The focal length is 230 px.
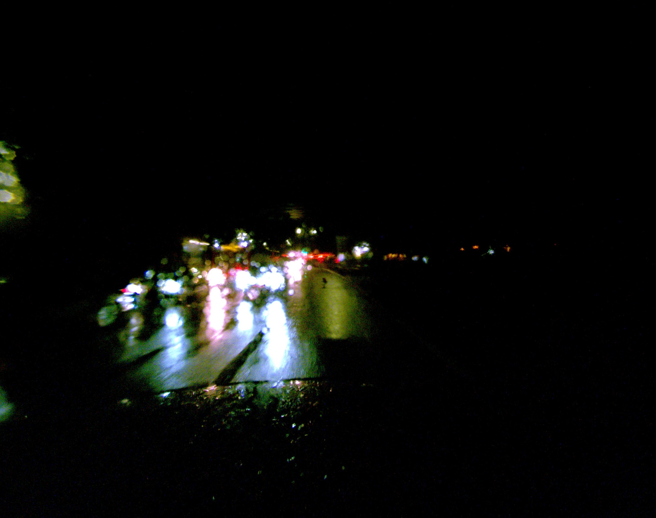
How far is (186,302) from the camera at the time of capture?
397 inches

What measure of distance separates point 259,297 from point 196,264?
13.3 meters

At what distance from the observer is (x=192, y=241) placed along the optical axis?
61.4ft

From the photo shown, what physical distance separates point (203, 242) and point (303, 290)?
13.9 m

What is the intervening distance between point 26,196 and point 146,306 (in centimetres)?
658

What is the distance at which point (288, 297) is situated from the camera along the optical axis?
10.6m

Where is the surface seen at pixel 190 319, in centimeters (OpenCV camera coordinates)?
(-431, 179, 715)

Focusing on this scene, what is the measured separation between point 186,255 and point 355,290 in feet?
48.8

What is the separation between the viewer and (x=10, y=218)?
8.53 m

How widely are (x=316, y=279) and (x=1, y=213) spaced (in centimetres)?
1556

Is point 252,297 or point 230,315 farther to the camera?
point 252,297

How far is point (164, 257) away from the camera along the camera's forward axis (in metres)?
16.5

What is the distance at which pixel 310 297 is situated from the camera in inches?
412

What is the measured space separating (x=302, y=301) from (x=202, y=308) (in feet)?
12.3

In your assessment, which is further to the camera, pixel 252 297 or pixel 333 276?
pixel 333 276

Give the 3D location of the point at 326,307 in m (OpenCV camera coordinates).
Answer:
(-0.12, 1.64, 8.17)

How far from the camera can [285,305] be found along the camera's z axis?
8683mm

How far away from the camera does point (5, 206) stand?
27.6 feet

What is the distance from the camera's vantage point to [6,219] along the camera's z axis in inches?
332

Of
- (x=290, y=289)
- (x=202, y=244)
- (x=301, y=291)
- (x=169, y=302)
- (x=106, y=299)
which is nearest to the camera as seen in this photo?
(x=106, y=299)

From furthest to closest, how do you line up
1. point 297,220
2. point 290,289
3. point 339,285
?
point 297,220, point 339,285, point 290,289

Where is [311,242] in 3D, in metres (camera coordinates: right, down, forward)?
(-5.27, -5.47, 67.29)

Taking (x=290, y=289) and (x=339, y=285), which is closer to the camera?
(x=290, y=289)
